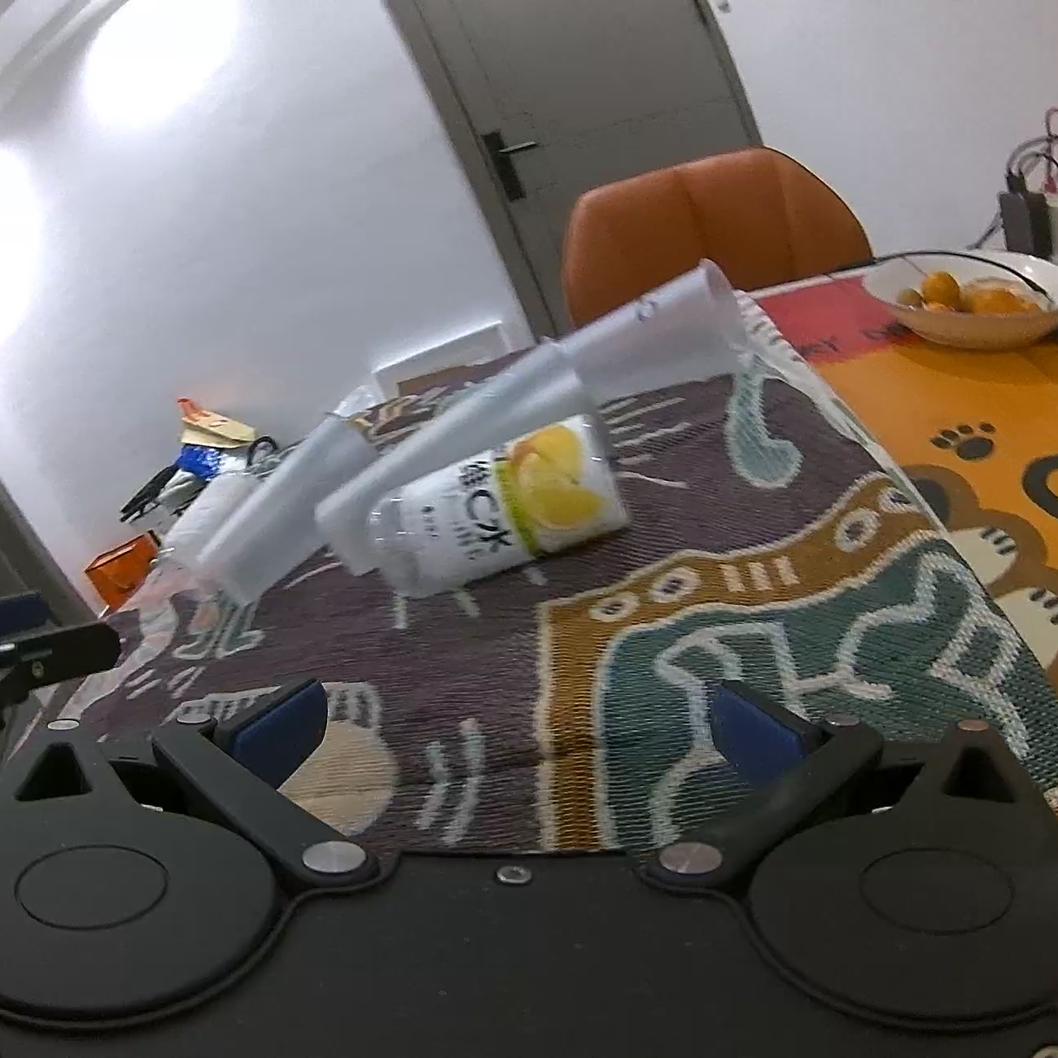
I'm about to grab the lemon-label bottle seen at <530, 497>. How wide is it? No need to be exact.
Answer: About 0.06 m, judging by the image.
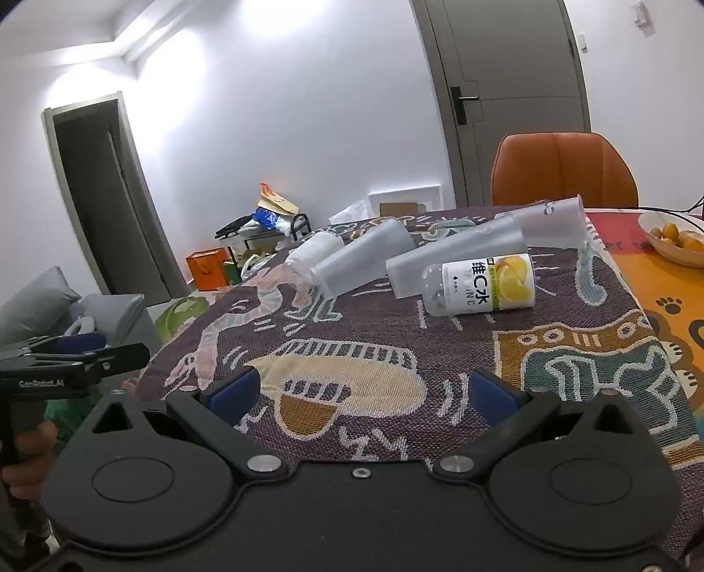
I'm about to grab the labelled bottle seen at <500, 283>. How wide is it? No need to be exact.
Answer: About 0.06 m, judging by the image.
